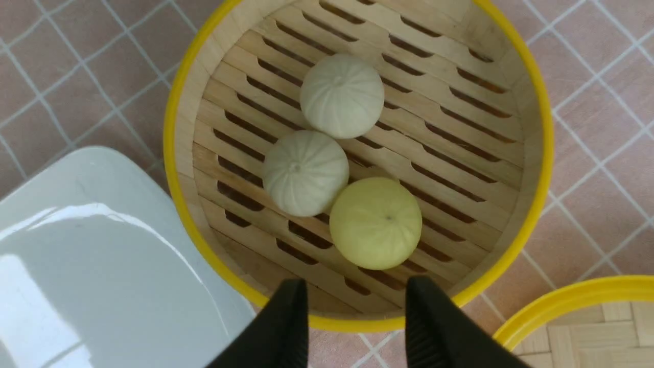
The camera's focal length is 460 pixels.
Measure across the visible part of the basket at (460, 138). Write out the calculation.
Real span ~ 21.8 cm
Edge pixels: (165, 166), (551, 166)
Apparent span = 551 - 165 = 386 px
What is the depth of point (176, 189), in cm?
26.5
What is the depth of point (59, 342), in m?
0.317
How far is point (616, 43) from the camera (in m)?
0.331
